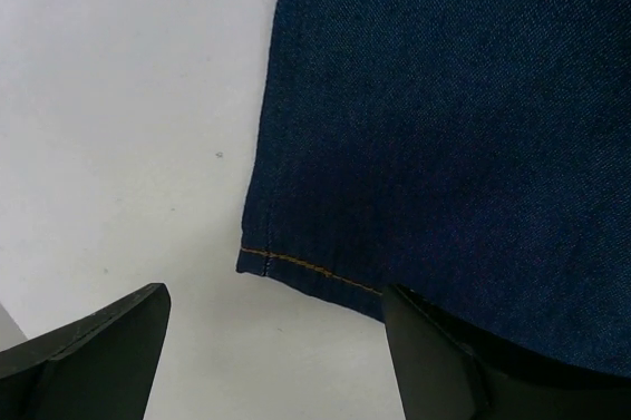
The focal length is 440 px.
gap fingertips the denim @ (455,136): 7.8 cm
